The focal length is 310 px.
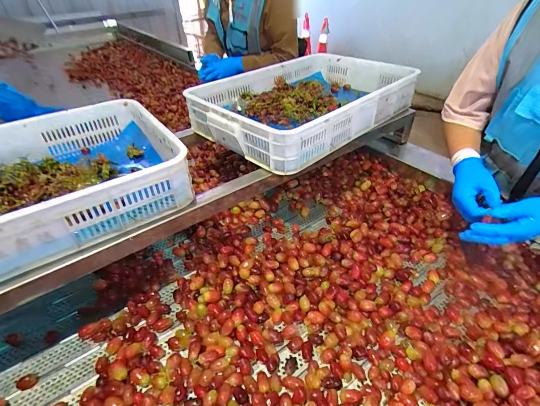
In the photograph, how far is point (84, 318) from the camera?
60.0 centimetres

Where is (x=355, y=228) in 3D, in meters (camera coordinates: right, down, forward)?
(0.205, 0.060, 0.739)

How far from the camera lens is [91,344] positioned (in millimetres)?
558

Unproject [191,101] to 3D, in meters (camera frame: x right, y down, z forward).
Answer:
(-0.203, -0.261, 0.795)

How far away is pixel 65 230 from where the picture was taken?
493mm

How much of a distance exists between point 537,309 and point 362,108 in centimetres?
53.6

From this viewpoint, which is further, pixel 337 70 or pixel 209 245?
pixel 337 70

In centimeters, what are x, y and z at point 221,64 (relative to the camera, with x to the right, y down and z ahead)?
(-20.1, -57.0, 127.1)

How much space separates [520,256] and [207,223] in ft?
2.345

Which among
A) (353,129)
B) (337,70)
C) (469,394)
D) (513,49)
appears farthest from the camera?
(337,70)

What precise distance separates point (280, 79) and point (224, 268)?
65.7 cm

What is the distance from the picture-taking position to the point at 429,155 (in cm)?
91.8

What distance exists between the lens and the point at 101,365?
51.8 cm

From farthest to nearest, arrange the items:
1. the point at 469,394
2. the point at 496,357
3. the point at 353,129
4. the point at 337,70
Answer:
the point at 337,70 > the point at 353,129 > the point at 496,357 > the point at 469,394

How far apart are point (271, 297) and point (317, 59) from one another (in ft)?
3.021

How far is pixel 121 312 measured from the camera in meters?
0.599

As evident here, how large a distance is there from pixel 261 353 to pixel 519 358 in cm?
41.3

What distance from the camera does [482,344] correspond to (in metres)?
0.525

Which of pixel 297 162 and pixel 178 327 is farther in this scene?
pixel 297 162

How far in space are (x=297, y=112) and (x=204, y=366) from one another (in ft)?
2.219

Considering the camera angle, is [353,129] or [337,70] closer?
[353,129]

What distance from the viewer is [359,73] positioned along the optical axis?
1070 mm

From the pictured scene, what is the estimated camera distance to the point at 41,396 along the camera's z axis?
0.497 metres
